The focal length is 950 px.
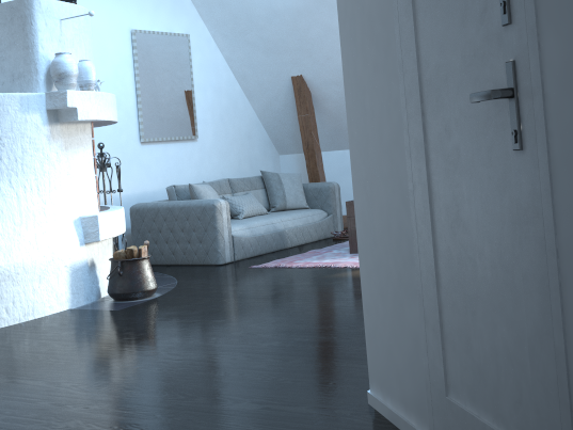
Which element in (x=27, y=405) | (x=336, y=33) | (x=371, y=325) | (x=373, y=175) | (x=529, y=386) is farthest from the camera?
(x=336, y=33)

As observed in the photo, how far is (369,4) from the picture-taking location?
3331 mm

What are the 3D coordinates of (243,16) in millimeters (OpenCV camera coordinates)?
(-480, -2239, 10543)

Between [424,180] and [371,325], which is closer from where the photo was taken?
[424,180]

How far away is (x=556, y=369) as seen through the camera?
7.33 feet

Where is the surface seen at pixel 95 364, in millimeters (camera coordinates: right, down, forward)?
(-993, 773, 4944)

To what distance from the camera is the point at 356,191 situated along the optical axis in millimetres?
3723

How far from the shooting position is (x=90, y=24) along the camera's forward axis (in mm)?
7654

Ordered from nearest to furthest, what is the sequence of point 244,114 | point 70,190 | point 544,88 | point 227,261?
point 544,88
point 70,190
point 227,261
point 244,114

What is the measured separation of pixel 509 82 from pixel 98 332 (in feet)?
13.4

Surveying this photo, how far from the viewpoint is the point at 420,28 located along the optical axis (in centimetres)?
286

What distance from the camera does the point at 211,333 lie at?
18.2 ft

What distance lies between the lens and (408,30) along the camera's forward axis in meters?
2.95

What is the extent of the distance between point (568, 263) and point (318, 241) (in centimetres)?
817

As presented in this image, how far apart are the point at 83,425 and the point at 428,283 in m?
1.62

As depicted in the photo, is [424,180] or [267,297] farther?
[267,297]

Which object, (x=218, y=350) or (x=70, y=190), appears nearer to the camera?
(x=218, y=350)

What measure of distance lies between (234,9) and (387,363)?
7.57 meters

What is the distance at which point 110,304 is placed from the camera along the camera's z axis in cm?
699

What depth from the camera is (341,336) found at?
5.18 metres

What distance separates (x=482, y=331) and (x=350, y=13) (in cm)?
144

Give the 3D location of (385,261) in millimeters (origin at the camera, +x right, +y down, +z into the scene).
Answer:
(357, 167, 3464)

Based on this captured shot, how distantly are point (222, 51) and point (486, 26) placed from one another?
350 inches
